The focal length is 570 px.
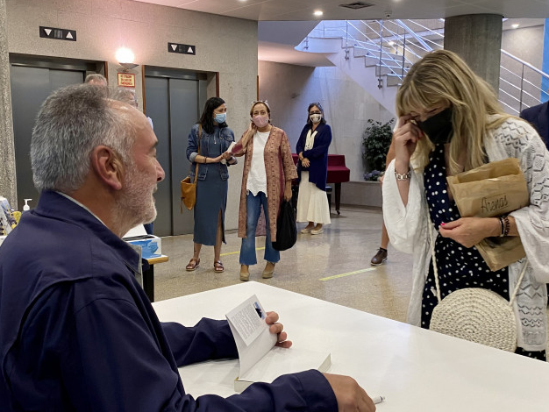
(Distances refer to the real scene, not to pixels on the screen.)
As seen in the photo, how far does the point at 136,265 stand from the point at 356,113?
42.9 ft

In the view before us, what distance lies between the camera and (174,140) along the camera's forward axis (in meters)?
8.40

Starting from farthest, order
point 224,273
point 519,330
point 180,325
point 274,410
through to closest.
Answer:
point 224,273 → point 519,330 → point 180,325 → point 274,410

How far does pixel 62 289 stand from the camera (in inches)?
33.2

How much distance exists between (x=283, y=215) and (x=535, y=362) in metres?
4.10

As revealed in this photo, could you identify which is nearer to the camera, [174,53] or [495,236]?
[495,236]

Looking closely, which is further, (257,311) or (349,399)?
(257,311)

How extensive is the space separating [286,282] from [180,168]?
364 centimetres

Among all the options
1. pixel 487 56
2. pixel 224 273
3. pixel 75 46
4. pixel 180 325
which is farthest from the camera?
pixel 487 56

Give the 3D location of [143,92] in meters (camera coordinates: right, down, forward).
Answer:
(-1.79, -1.55, 7.89)

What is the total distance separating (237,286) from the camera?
222 centimetres

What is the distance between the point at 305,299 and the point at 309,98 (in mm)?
11935

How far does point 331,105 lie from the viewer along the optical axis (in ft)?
44.9

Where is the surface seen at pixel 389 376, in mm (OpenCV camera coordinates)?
(286, 424, 1398)

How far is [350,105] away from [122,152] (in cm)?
1307

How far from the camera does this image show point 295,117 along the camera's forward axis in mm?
13454

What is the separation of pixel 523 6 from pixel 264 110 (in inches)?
202

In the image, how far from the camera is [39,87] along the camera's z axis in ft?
23.9

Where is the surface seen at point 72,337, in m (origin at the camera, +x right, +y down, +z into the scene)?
(-0.30, 0.19, 0.83)

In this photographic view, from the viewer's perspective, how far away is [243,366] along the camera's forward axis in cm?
134

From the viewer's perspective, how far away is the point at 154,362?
88 cm

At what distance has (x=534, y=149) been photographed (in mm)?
1789

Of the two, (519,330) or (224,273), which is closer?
(519,330)
